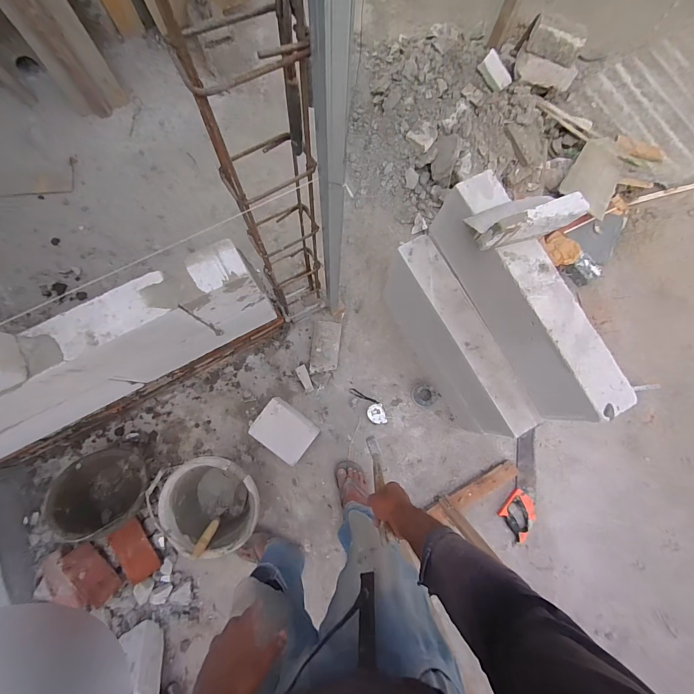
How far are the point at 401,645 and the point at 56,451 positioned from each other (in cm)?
138.2

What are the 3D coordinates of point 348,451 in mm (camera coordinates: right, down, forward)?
(6, 379, 1238)

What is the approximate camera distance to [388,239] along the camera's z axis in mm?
1423

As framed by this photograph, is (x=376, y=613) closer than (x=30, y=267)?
Yes

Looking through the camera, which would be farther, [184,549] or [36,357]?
[184,549]

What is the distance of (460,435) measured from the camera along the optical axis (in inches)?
49.94

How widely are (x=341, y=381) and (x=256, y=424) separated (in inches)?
13.45

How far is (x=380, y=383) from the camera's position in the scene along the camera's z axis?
50.90 inches

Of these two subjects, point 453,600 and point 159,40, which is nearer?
point 453,600

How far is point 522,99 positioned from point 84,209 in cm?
171.4

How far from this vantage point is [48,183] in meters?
1.37

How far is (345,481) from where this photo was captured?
120.0cm

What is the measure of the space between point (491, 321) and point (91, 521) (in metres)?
1.40

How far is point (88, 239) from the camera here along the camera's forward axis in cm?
135.7

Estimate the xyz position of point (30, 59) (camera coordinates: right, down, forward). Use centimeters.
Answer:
(-131.4, -119.5, 141.3)

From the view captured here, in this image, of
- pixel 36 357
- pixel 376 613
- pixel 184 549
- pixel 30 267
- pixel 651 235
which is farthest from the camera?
pixel 651 235

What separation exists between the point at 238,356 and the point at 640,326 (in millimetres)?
1672

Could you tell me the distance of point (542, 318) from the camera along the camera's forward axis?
733 millimetres

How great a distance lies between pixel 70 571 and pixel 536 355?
4.846ft

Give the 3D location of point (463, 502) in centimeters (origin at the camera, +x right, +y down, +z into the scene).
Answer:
(41.2, 54.9, 120.0)

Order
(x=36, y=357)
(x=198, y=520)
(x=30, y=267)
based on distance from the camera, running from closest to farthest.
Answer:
1. (x=36, y=357)
2. (x=198, y=520)
3. (x=30, y=267)

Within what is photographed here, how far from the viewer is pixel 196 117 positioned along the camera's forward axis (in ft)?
4.64

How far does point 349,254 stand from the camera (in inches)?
54.02
